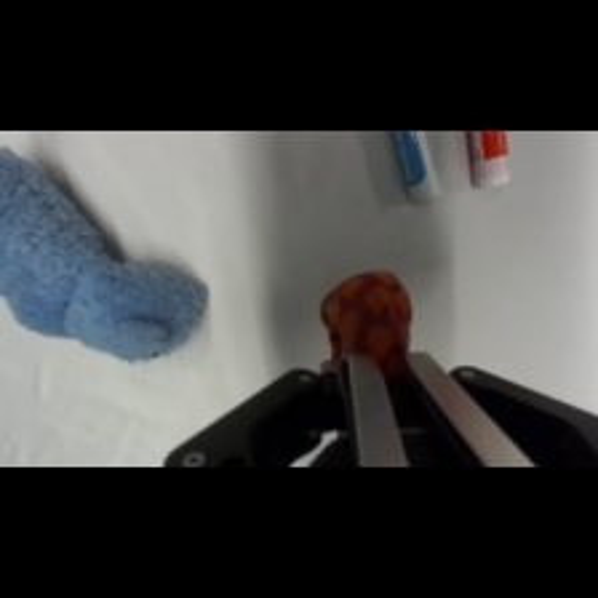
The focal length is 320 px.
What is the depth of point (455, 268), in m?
0.219
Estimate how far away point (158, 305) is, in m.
0.184
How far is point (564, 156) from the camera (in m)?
0.199
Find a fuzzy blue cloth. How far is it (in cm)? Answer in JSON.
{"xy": [94, 281], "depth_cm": 17.8}
